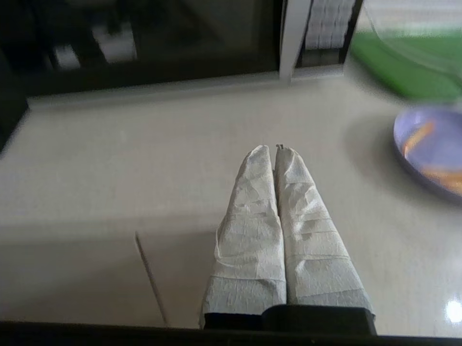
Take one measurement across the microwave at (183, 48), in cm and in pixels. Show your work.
Real size: about 49.0 cm
Edges: (0, 48), (348, 48)
Size in the image = 348 - 0 = 348 px
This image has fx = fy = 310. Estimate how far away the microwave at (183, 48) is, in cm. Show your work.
Distance = focal length * real size / size in the image = 310 * 49.0 / 348 = 43.6 cm
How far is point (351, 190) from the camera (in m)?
0.366
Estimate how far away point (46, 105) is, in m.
0.448
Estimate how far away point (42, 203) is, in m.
0.333
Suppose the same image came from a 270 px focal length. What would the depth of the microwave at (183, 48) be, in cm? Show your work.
Distance = focal length * real size / size in the image = 270 * 49.0 / 348 = 38.0 cm
